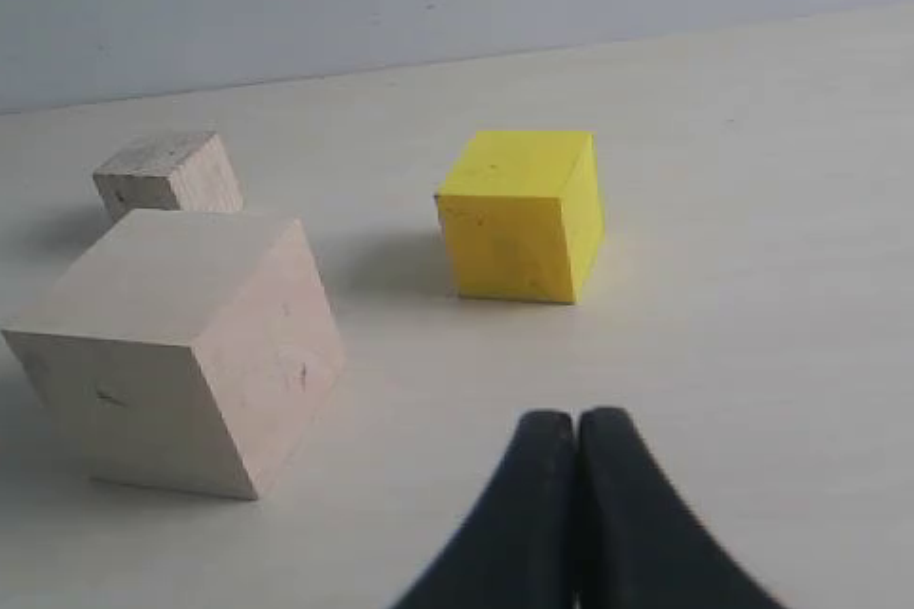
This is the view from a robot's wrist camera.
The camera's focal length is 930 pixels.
Measure the sideways offset of the large cube near (181, 351) from the jaws.
(A) right by 130 mm
(B) left by 130 mm
(B) left by 130 mm
If we only count the gripper's forward direction, how far is the large cube near (181, 351) from the fingertips?
(A) 398 mm
(B) 184 mm
(B) 184 mm
Where does the smallest cube near (173, 171) sit laterally compared with the fingertips?
(A) left by 202 mm
(B) right by 202 mm
(A) left by 202 mm
